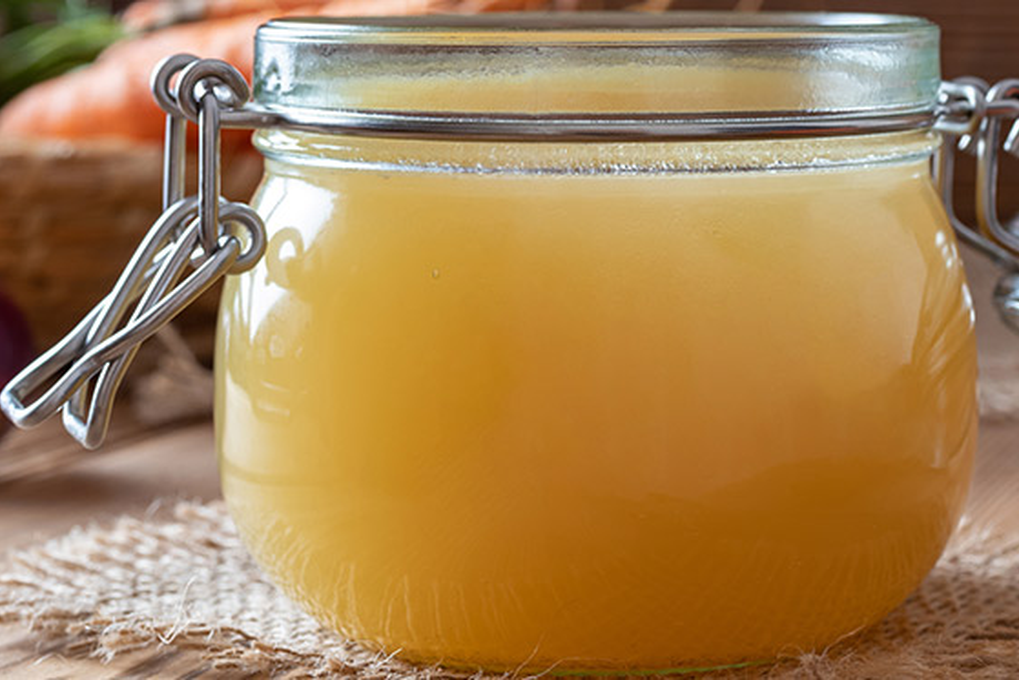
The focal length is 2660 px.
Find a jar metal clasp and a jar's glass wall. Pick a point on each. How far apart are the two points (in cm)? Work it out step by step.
Jar metal clasp: pixel (239, 230), depth ≈ 36.9 cm
Jar's glass wall: pixel (600, 394), depth ≈ 34.1 cm
Difference across the image ≈ 5.5 cm
Depth difference = 36.9 − 34.1 = 2.8 cm
Distance = √(difference across the image² + depth difference²) = √(5.5² + 2.8²) = 6.2 cm
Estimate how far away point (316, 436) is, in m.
0.355
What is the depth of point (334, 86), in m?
0.358
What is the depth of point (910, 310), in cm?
36.1
